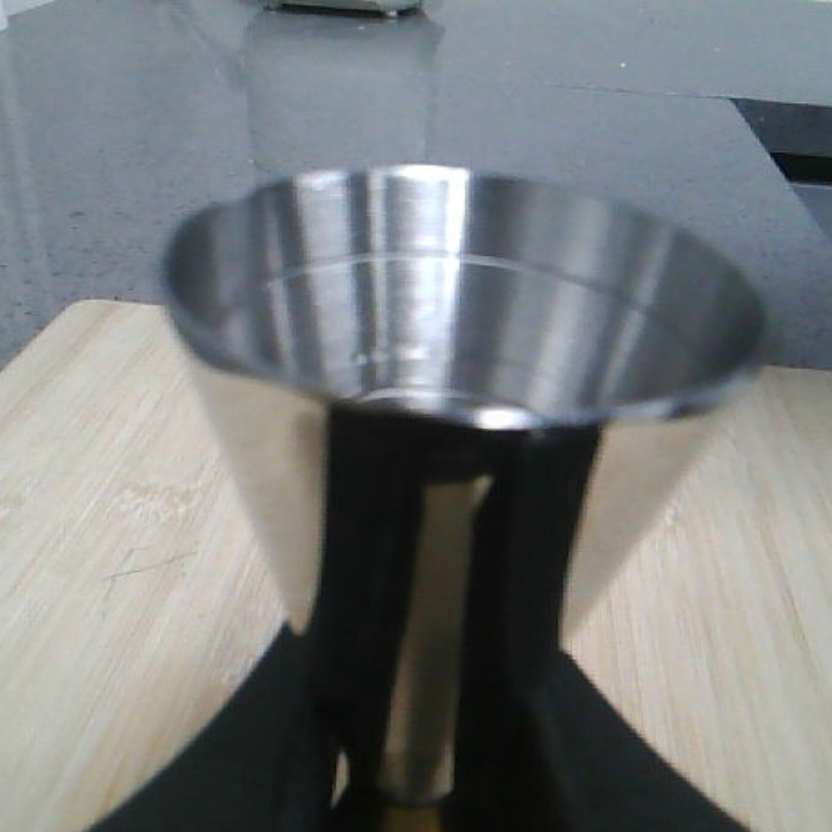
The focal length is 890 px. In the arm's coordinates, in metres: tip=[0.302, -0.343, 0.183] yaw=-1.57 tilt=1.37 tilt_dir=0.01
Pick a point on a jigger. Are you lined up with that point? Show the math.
Jigger: at (462, 371)
Going straight down, the gripper lands at: (413, 654)
Offset right in the picture ~ 0.004 m
Offset up in the picture ~ 0.004 m
Picture right, in the arm's axes = (cos(yaw), sin(yaw)) = (cos(-1.57), sin(-1.57)) = (0.001, -1.000)
Picture up, in the arm's axes = (-sin(yaw), cos(yaw)) = (1.000, 0.001)
Move = offset right * picture right + offset up * picture up = 0.004 * (0.001, -1.000) + 0.004 * (1.000, 0.001) = (0.004, -0.004) m
Target = tip + move = (0.302, -0.343) + (0.004, -0.004) = (0.306, -0.347) m
Distance to move = sqrt(0.004**2 + (-0.004)**2) = 0.006 m
Lined up (within 0.02 m)? 0.006 < 0.02, so yes
